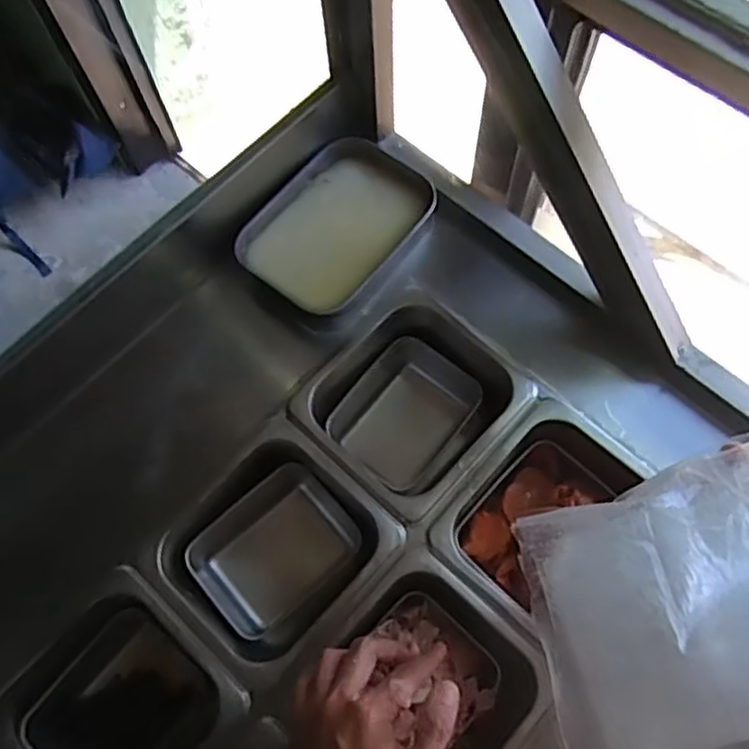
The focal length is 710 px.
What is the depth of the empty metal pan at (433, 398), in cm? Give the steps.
Edges: (479, 337), (351, 476)
Physical span ≈ 18.2 cm
Span in the image = √((479 − 351)² + (476 − 337)²) = 189 px
Distance = focal length × physical span ÷ span in the image = 710 × 18.2 ÷ 189 = 68.4 cm
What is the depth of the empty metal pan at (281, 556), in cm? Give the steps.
Edges: (347, 475), (200, 631)
Physical span ≈ 19.2 cm
Span in the image = √((347 − 200)² + (631 − 475)²) = 214 px
Distance = focal length × physical span ÷ span in the image = 710 × 19.2 ÷ 214 = 63.7 cm
